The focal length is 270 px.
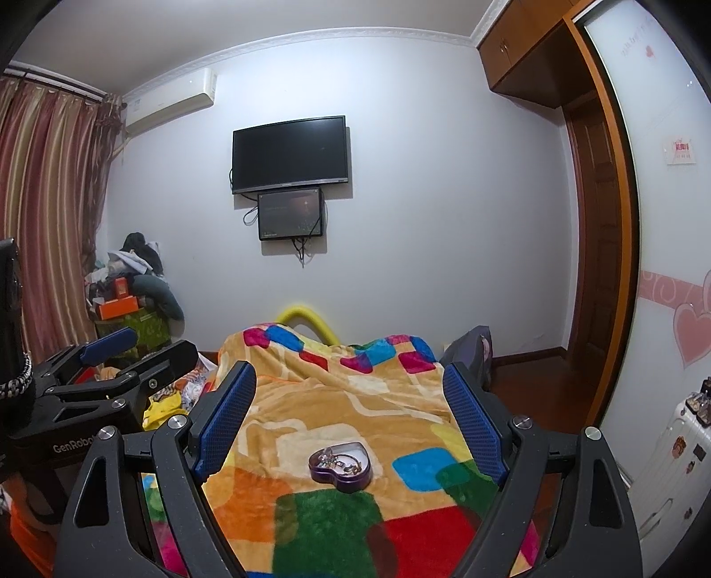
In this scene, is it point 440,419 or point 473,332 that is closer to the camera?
point 440,419

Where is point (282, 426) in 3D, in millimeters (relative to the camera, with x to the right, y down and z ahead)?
(-133, 273, 514)

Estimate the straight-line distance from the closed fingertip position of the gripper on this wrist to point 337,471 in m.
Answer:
0.344

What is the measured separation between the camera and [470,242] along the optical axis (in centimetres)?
162.0

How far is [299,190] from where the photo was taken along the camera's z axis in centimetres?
151.7

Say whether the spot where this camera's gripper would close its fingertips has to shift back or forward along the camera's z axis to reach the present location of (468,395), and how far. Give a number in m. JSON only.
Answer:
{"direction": "back", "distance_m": 0.025}

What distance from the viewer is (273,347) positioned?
2.835 ft

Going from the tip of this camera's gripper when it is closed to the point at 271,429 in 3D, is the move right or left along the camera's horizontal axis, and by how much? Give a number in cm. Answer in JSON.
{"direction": "left", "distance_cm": 15.5}

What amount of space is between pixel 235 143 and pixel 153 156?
80.1 cm

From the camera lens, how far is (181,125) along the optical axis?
4.911 ft

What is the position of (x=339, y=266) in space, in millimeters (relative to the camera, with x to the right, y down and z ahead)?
(-41, -168, 1680)

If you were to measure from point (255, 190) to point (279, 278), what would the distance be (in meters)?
0.580

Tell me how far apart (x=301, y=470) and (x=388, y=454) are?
154 mm

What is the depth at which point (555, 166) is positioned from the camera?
146.4 centimetres

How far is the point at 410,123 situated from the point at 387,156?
0.951 feet

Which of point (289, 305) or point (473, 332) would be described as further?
point (289, 305)

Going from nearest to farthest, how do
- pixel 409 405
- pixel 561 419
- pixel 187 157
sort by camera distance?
pixel 409 405
pixel 561 419
pixel 187 157

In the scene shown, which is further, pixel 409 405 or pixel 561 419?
pixel 561 419

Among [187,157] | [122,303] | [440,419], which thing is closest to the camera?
[440,419]

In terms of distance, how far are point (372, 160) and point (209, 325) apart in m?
1.561

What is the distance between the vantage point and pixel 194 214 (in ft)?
5.366

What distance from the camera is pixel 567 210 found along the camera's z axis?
5.018 ft

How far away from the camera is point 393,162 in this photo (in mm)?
1539

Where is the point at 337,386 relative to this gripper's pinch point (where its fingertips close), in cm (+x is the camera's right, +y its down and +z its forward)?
(-2.6, 23.1, 63.8)

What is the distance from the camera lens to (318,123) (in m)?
1.434

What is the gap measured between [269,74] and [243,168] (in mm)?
775

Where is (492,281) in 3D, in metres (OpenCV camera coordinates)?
(0.981, -0.089, 1.666)
